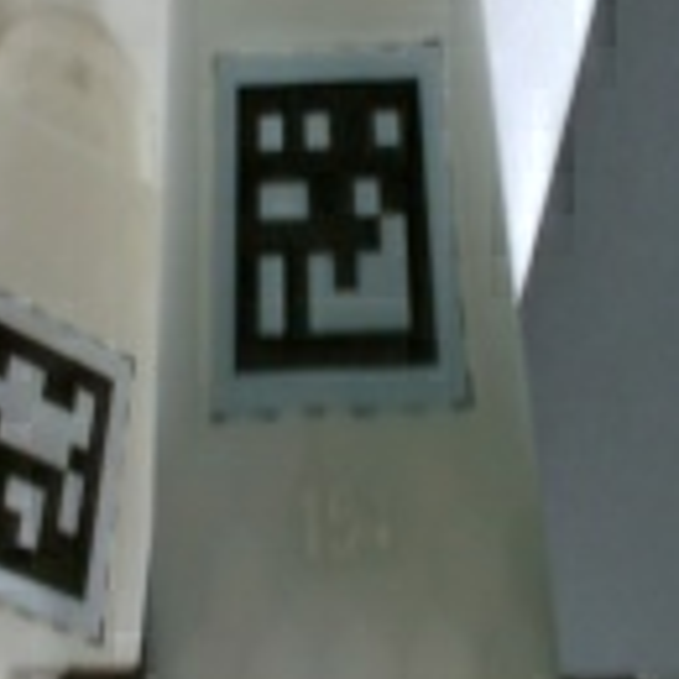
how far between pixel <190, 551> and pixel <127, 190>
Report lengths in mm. It comes to 72 mm.
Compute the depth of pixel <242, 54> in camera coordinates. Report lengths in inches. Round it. I'd say 3 in.
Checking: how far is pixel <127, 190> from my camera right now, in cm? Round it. It's roughly 14 cm from the lens.
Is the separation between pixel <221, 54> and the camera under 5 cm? no
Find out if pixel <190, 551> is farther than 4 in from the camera no
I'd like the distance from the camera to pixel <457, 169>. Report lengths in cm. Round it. Maybe 8 cm.
